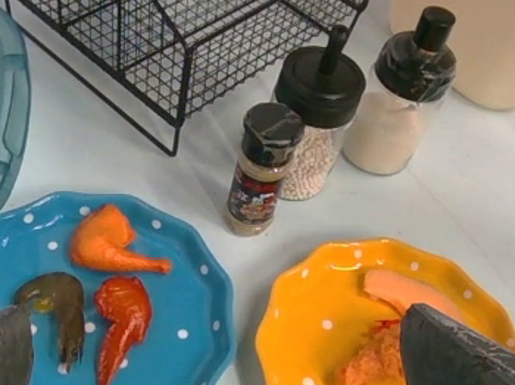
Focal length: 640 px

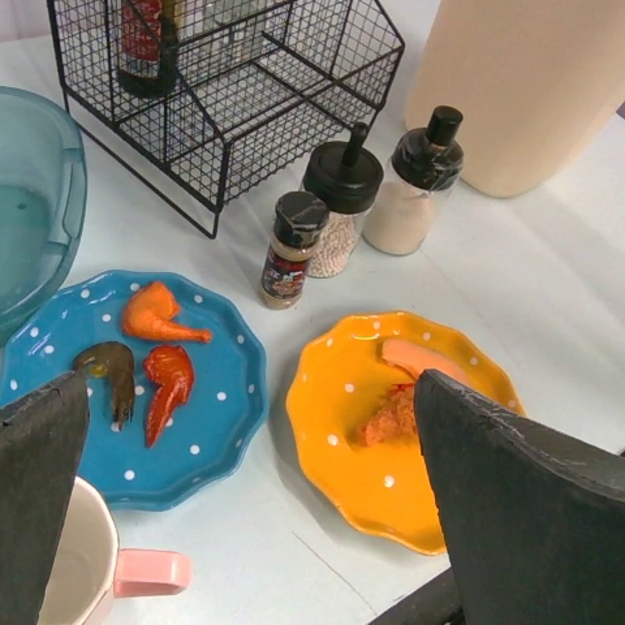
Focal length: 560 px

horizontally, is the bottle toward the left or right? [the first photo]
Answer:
right
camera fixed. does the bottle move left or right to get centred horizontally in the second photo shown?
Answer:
left
